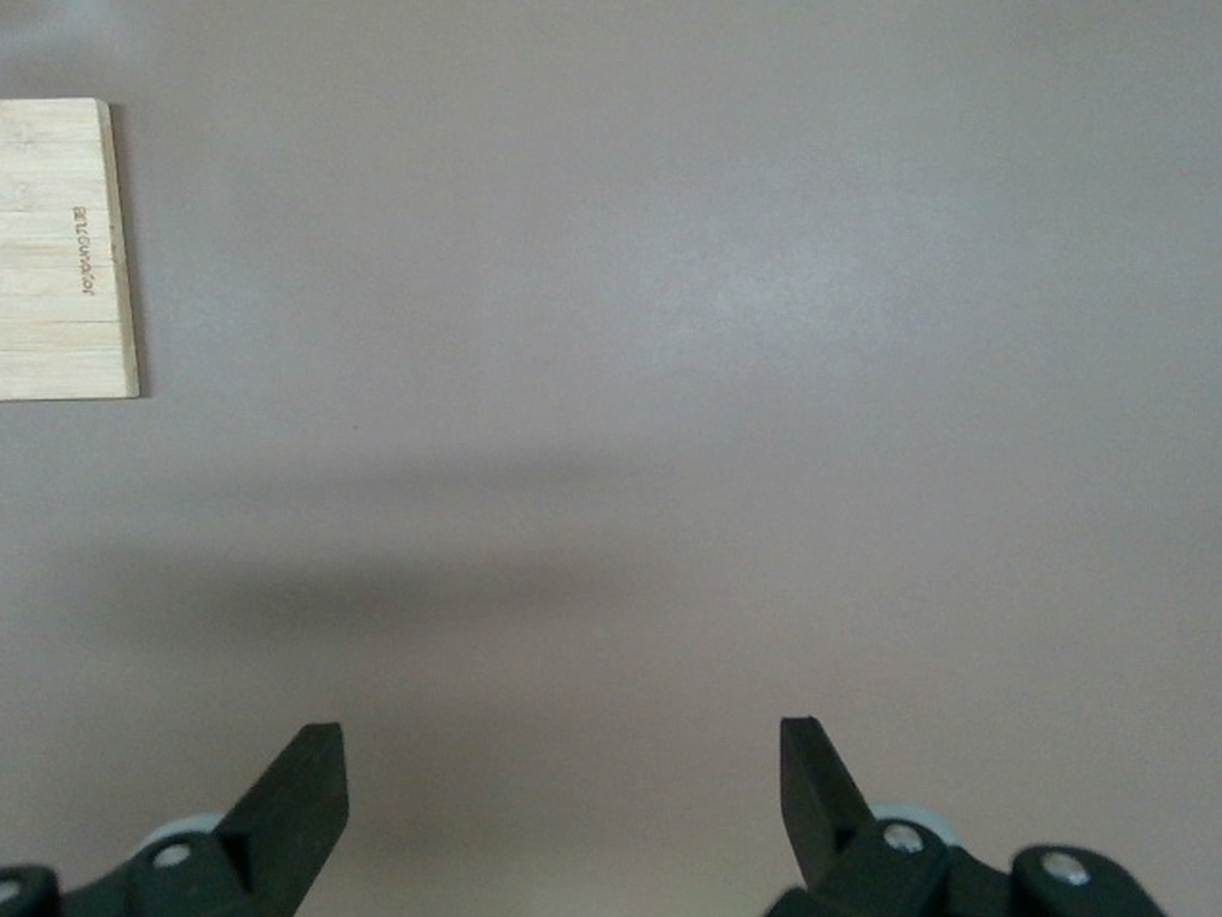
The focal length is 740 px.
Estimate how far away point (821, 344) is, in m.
0.602
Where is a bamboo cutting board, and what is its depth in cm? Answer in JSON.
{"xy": [65, 310], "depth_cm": 60.4}
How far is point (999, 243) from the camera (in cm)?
58.6
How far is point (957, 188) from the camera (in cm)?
58.1
